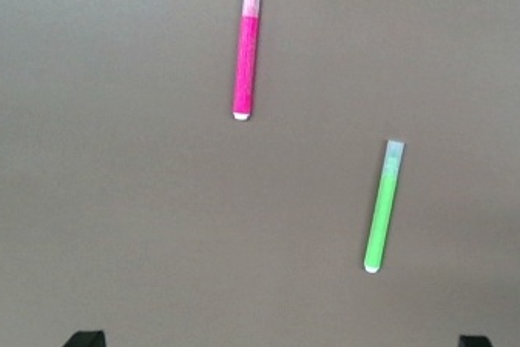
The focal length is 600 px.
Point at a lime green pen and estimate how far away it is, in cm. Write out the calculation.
Location: (394, 147)
Edge pixels: (370, 272), (396, 141)
Size in pixels = √((396 - 370)² + (272 - 141)²) = 134 px
Real size ≈ 13.4 cm
Depth = focal length × real size / size in pixels = 600 × 13.4 / 134 = 60.0 cm
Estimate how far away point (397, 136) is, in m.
0.581
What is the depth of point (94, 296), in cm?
60.9
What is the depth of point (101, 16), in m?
0.573
